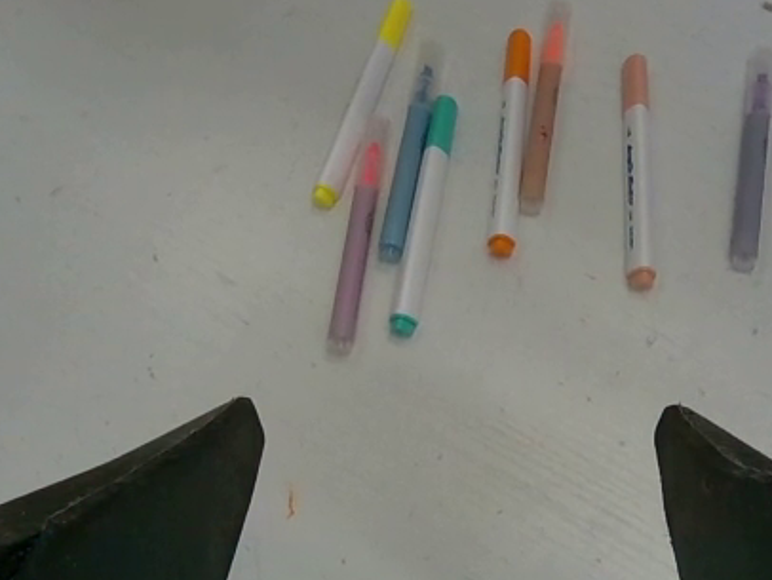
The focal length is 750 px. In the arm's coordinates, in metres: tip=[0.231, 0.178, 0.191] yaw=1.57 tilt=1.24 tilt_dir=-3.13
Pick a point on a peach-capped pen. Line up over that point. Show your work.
Peach-capped pen: pixel (535, 172)
Spot straight below the gripper: (489, 523)
Gap right in the image ≈ 0.021 m
Gap up in the image ≈ 0.161 m
Image right, in the arm's axes = (cos(yaw), sin(yaw)) = (cos(1.57), sin(1.57)) = (0.001, 1.000)
Image up, in the arm's axes = (-sin(yaw), cos(yaw)) = (-1.000, 0.001)
Move = gap right · image right + gap up · image up = 0.021 · (0.001, 1.000) + 0.161 · (-1.000, 0.001) = (-0.161, 0.021) m
Goal = tip + move = (0.231, 0.178) + (-0.161, 0.021) = (0.070, 0.199) m
Distance to move = √((-0.161)² + 0.021²) = 0.162 m
Lined up before the move (within 0.02 m)? 0.162 ≥ 0.02, so no
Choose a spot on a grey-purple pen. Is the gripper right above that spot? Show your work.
Grey-purple pen: pixel (345, 314)
Spot straight below the gripper: (489, 523)
Gap right in the image ≈ -0.065 m
Gap up in the image ≈ 0.091 m
Image right, in the arm's axes = (cos(yaw), sin(yaw)) = (cos(1.57), sin(1.57)) = (0.001, 1.000)
Image up, in the arm's axes = (-sin(yaw), cos(yaw)) = (-1.000, 0.001)
Move = gap right · image right + gap up · image up = -0.065 · (0.001, 1.000) + 0.091 · (-1.000, 0.001) = (-0.091, -0.065) m
Goal = tip + move = (0.231, 0.178) + (-0.091, -0.065) = (0.140, 0.113) m
Distance to move = √((-0.091)² + (-0.065)²) = 0.112 m
Lined up (within 0.02 m)? 0.112 ≥ 0.02, so no
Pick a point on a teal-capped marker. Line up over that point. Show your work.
Teal-capped marker: pixel (417, 261)
Spot straight below the gripper: (489, 523)
Gap right in the image ≈ -0.033 m
Gap up in the image ≈ 0.115 m
Image right, in the arm's axes = (cos(yaw), sin(yaw)) = (cos(1.57), sin(1.57)) = (0.001, 1.000)
Image up, in the arm's axes = (-sin(yaw), cos(yaw)) = (-1.000, 0.001)
Move = gap right · image right + gap up · image up = -0.033 · (0.001, 1.000) + 0.115 · (-1.000, 0.001) = (-0.115, -0.033) m
Goal = tip + move = (0.231, 0.178) + (-0.115, -0.033) = (0.116, 0.145) m
Distance to move = √((-0.115)² + (-0.033)²) = 0.120 m
Lined up before the move (within 0.02 m)? 0.120 ≥ 0.02, so no
